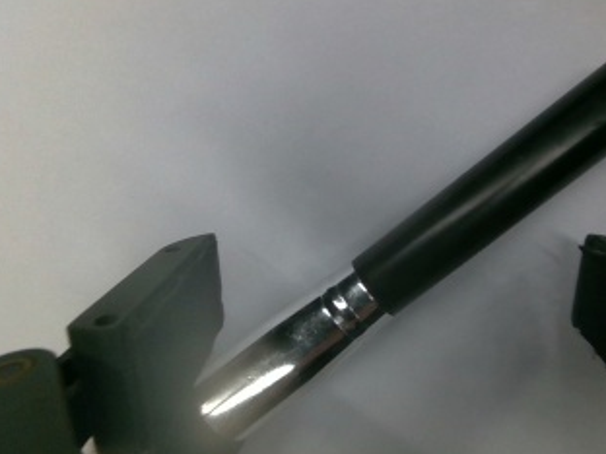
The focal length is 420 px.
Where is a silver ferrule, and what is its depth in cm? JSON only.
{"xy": [249, 387], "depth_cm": 9.2}
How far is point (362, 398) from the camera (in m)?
0.12
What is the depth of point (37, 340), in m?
0.13
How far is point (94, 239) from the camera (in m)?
0.12
